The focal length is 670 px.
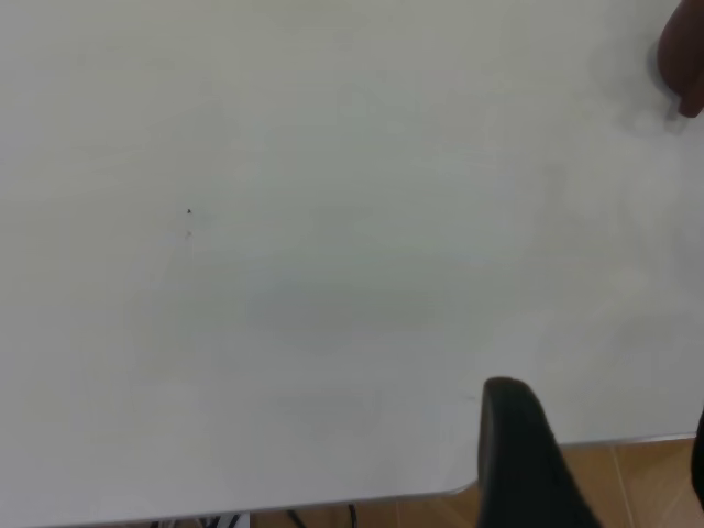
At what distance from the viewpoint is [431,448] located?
18.00 inches

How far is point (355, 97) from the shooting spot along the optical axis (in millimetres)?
583

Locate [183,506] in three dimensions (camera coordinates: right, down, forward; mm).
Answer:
(-115, 154, 445)

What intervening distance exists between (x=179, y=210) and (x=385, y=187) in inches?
6.51

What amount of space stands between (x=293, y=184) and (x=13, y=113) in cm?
25.2

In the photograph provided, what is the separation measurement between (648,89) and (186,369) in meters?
0.445

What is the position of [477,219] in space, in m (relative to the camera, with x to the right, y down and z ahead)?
(0.093, -0.042, 0.530)

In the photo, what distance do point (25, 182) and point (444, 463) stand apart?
0.397 m

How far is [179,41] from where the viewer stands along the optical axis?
0.613 metres

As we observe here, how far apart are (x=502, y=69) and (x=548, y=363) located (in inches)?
10.54

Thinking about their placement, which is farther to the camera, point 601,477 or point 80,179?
point 601,477

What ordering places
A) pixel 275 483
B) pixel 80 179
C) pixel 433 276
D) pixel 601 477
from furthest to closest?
pixel 601 477 → pixel 80 179 → pixel 433 276 → pixel 275 483

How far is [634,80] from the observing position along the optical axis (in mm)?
586

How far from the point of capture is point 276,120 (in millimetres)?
574

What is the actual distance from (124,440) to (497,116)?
38.7 cm

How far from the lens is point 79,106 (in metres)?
0.583

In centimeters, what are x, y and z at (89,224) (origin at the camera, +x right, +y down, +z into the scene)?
(-21.2, -3.7, 53.4)

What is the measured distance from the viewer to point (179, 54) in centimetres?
60.6

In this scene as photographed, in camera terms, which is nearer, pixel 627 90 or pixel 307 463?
pixel 307 463

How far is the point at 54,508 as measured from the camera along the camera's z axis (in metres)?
0.446

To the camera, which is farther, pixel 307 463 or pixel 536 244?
pixel 536 244

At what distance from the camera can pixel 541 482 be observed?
9.0 centimetres

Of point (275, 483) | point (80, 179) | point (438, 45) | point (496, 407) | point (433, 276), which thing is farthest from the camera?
point (438, 45)
